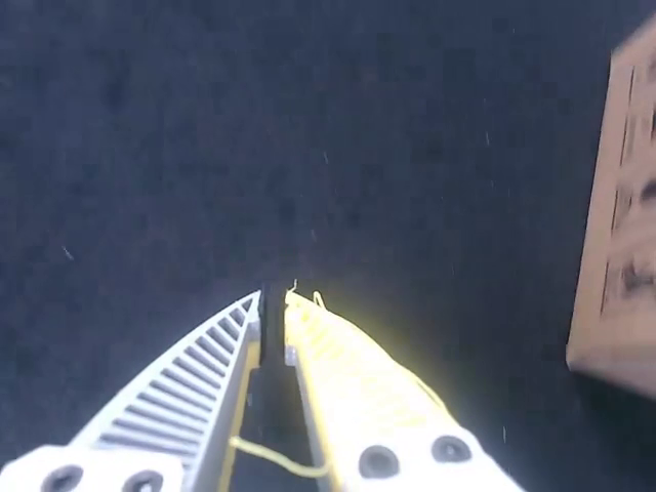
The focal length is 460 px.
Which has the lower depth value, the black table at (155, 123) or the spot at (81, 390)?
spot at (81, 390)

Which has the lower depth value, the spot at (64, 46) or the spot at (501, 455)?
spot at (501, 455)

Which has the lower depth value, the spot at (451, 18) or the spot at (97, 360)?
spot at (97, 360)

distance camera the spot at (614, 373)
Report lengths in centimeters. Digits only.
15.6

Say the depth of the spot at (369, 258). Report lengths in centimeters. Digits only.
17.2

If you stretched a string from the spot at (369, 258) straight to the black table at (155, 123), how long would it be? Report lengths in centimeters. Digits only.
9.8

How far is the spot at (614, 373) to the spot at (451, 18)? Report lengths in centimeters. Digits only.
16.3

